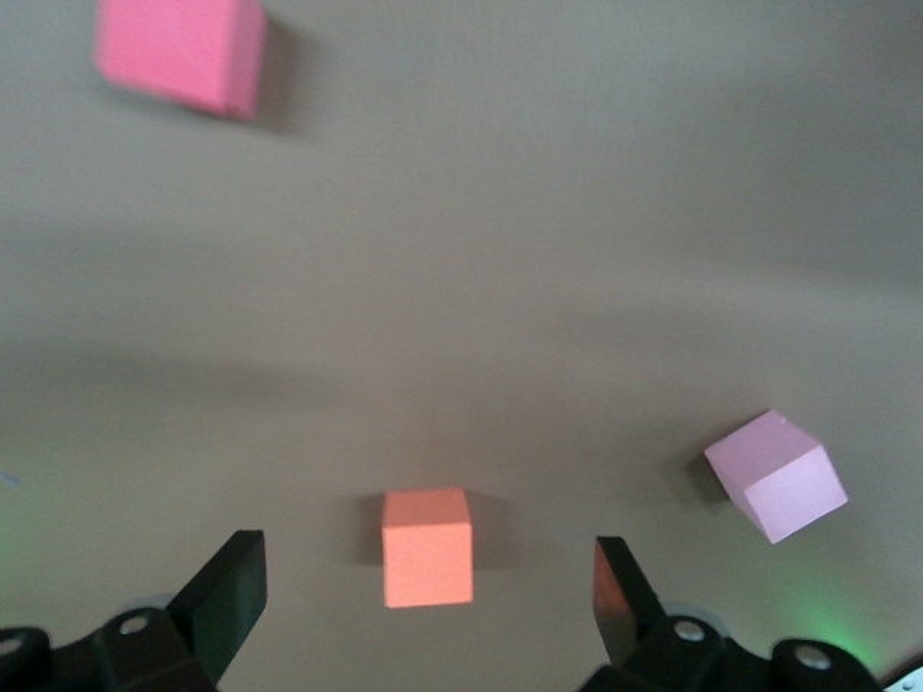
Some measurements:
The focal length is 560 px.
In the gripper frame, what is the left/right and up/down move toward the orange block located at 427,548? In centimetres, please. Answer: left by 1.6 centimetres / down by 9.2 centimetres
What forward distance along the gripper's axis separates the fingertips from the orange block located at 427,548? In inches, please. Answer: about 8.4 inches
